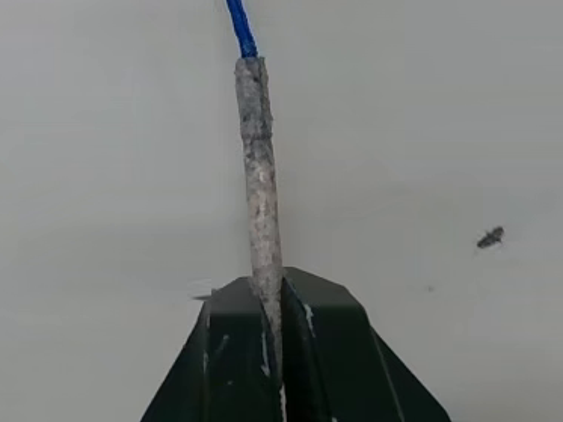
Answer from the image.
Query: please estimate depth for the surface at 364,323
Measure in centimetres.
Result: approx. 7.6 centimetres
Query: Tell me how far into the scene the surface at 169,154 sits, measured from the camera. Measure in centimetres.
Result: approx. 13.5 centimetres
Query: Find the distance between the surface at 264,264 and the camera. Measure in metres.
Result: approx. 0.096 metres
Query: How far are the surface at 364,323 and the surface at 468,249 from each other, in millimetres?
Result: approx. 66 millimetres
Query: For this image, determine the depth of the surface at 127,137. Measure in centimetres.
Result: approx. 13.7 centimetres
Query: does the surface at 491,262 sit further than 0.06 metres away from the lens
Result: yes
